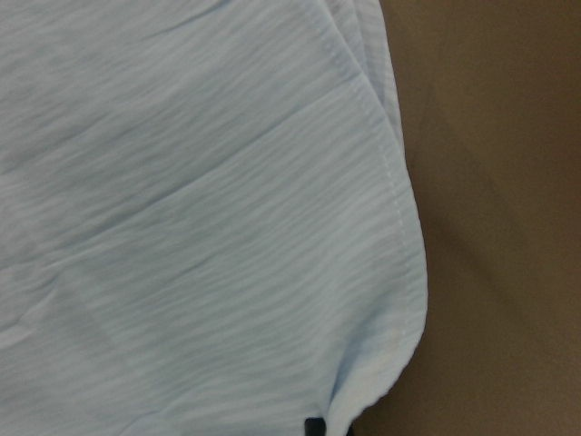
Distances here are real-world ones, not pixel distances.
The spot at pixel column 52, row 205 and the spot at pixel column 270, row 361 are 0.11 m apart.
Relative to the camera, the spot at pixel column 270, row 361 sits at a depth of 0.18 m.
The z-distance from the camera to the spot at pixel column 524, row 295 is 0.17 m.
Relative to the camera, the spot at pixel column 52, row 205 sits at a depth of 0.18 m.
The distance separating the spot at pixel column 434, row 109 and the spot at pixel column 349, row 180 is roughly 0.04 m.
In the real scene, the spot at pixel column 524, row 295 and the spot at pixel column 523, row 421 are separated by 0.05 m, point to point.
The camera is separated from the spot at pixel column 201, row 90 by 0.17 m.
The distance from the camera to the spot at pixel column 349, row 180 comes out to 0.17 m.
